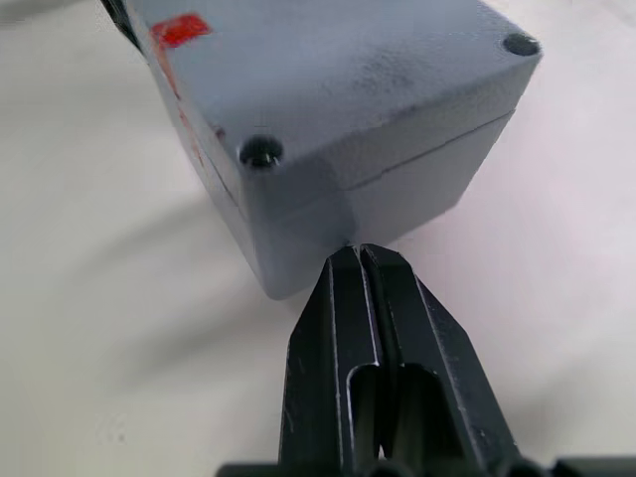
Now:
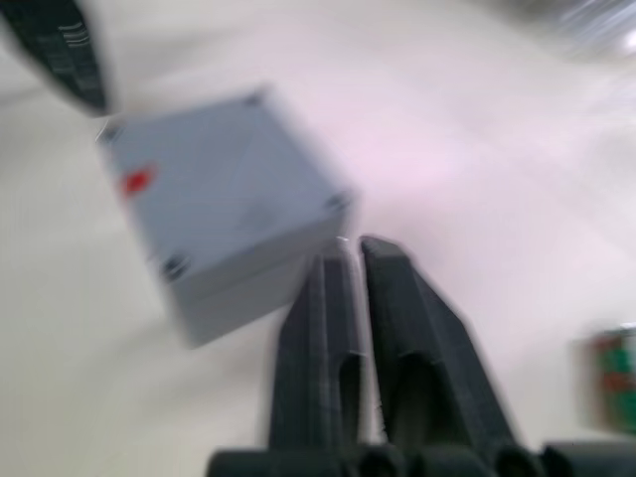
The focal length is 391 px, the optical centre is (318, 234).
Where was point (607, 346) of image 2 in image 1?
out of view
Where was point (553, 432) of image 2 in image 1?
out of view
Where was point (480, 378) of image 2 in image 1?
on the gripper
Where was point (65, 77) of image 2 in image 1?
out of view
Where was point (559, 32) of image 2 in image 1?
out of view
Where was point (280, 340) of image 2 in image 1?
on the gripper
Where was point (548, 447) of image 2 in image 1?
on the gripper
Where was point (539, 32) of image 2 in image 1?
out of view
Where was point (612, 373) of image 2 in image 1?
out of view
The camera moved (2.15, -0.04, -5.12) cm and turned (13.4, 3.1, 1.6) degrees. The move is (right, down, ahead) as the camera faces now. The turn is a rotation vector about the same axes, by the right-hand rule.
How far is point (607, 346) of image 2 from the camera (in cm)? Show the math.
Match in image 1: out of view, so can't triangulate
Depth ≈ 17.3 cm
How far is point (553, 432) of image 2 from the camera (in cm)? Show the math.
Match in image 1: out of view, so can't triangulate
Depth ≈ 14.9 cm
